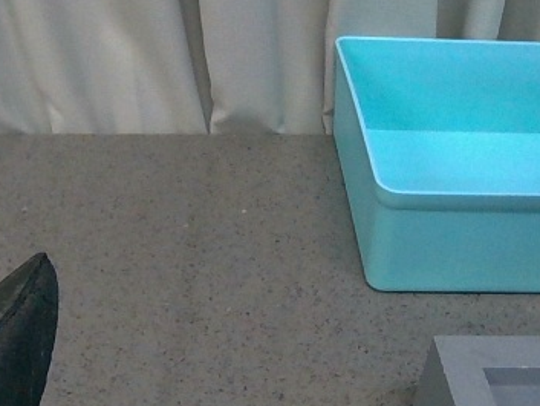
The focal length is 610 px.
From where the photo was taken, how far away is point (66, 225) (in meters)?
0.504

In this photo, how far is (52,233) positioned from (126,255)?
6.8 cm

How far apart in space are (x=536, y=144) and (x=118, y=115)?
1.397ft

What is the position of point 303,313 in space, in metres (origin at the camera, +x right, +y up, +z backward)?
(0.023, -0.077, -0.440)

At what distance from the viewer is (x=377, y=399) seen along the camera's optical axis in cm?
38.7

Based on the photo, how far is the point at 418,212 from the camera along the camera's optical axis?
0.399 m

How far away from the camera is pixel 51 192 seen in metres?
0.539

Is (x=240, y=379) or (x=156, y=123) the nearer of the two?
(x=240, y=379)

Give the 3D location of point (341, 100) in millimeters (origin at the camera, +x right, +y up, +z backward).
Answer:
(65, 93, -549)

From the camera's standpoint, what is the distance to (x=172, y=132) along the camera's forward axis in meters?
0.623

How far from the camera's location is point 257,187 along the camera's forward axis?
0.558m

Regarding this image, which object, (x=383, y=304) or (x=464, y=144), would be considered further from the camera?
(x=464, y=144)

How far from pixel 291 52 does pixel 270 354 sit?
304 mm

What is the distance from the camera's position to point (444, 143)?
62.1 cm

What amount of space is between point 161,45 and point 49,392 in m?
0.319

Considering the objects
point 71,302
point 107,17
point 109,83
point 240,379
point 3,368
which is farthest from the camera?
point 109,83

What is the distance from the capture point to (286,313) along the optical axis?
43.9cm

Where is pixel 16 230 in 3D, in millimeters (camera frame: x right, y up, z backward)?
(-209, -23, -496)

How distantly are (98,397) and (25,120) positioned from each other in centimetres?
33.7

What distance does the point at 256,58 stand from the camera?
1.838ft

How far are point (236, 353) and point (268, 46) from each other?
288 mm

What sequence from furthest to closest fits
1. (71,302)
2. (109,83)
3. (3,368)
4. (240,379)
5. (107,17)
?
(109,83) → (107,17) → (71,302) → (240,379) → (3,368)
